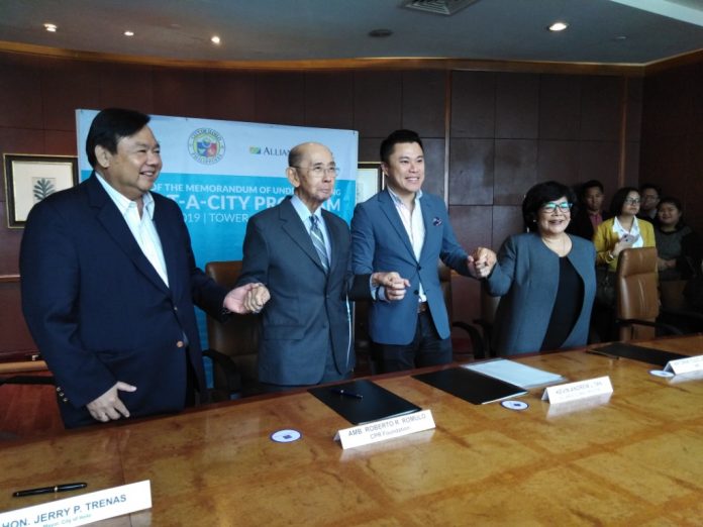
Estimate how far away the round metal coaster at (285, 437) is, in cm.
129.9
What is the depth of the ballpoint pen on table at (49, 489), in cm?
102.6
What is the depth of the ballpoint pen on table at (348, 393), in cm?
158.2
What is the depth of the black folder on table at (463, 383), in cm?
168.8
